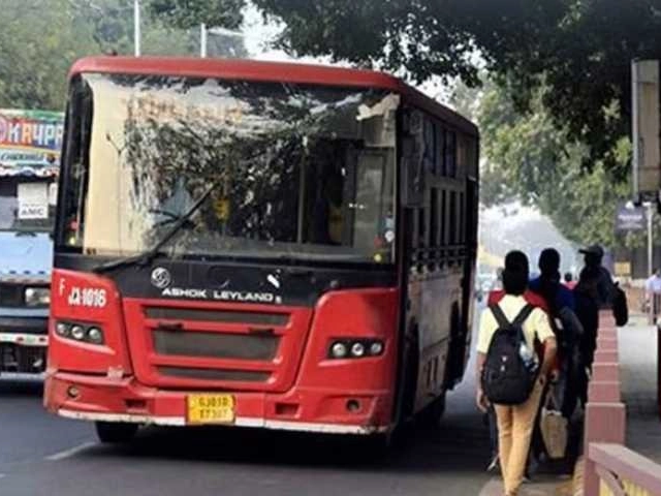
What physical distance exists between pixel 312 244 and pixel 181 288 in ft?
3.58

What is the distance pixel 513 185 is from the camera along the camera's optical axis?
67312 millimetres

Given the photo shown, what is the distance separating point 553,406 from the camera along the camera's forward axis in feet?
50.8

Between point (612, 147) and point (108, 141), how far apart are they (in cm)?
1241

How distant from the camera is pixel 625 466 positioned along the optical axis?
23.1 ft

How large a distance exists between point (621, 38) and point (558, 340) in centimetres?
598

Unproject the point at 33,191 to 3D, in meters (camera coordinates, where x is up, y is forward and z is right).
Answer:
(0.64, 20.27, -3.37)

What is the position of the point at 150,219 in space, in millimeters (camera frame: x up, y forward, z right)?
(226, 14234, -1436)

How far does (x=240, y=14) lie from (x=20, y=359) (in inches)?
193

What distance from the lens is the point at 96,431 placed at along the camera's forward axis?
16469mm

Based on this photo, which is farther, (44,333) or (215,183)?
(44,333)

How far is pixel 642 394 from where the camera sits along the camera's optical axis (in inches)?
892

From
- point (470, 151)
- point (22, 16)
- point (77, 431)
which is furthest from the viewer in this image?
point (22, 16)

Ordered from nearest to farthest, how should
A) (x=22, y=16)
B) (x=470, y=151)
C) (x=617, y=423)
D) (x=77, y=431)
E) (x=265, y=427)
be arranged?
(x=617, y=423) < (x=265, y=427) < (x=77, y=431) < (x=470, y=151) < (x=22, y=16)

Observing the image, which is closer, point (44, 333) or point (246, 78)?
point (246, 78)

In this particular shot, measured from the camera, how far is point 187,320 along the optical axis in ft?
46.2

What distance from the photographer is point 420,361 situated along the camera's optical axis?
16.0 meters

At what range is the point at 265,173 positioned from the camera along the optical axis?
566 inches

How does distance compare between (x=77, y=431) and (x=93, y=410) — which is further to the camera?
(x=77, y=431)

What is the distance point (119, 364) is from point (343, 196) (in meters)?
2.21

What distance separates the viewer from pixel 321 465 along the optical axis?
15.1m

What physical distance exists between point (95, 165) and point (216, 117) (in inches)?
41.2

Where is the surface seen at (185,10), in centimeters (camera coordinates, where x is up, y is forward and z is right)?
(287, 2162, -176)
